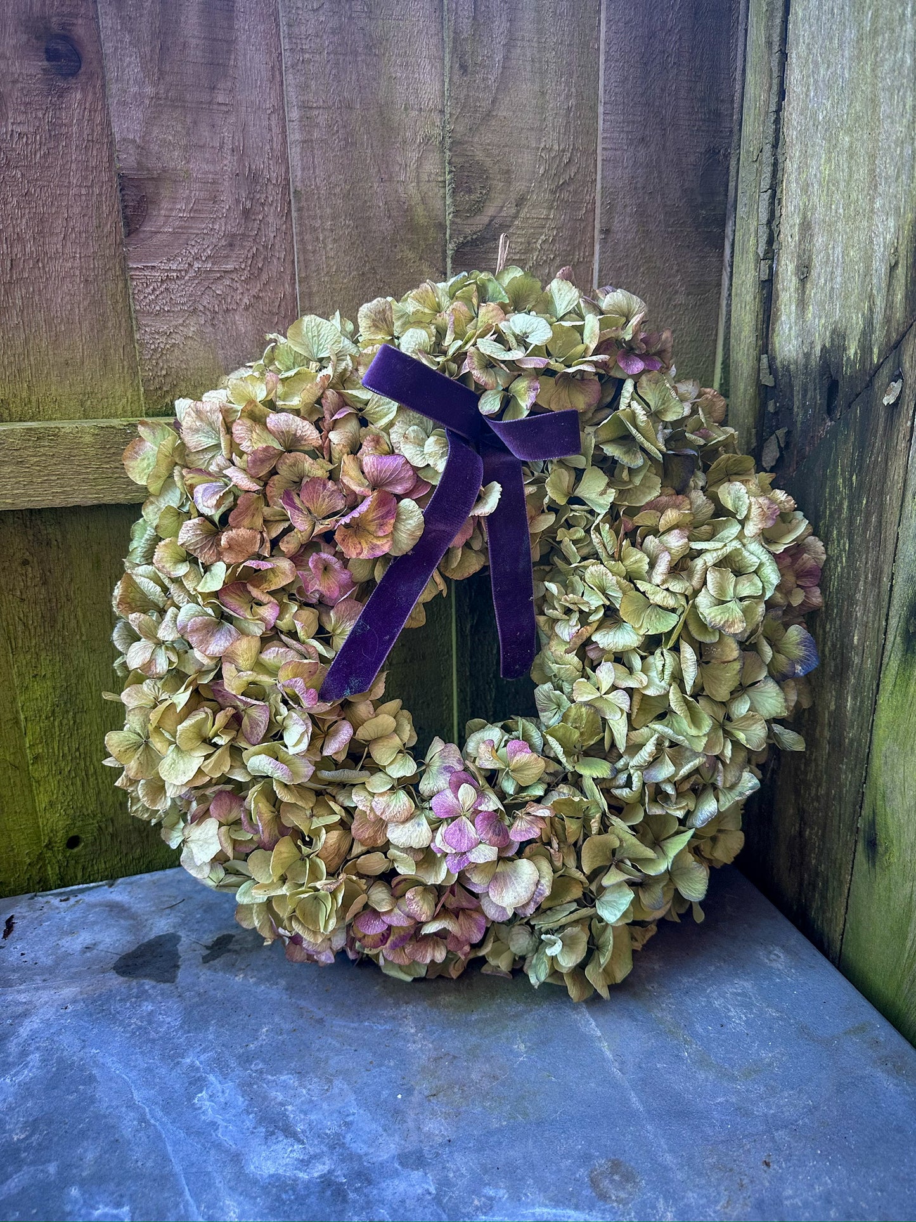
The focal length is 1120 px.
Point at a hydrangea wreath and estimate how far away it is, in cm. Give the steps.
Location: (607, 627)
Opposite edges: (118, 780), (797, 511)
Span in the image = √((797 - 118)² + (780 - 511)²) = 730 px
Actual span ≈ 40.4 cm
Depth = focal length · actual span / span in the image = 1120 · 40.4 / 730 = 62.0 cm
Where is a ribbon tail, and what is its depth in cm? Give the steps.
Location: (406, 577)
Opposite edges: (333, 702), (477, 452)
Span in the image = √((477 - 333)² + (702 - 452)²) = 289 px
Actual span ≈ 15.6 cm
Depth = focal length · actual span / span in the image = 1120 · 15.6 / 289 = 60.5 cm
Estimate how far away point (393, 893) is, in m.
0.622
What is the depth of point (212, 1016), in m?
0.638
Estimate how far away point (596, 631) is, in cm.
62.2
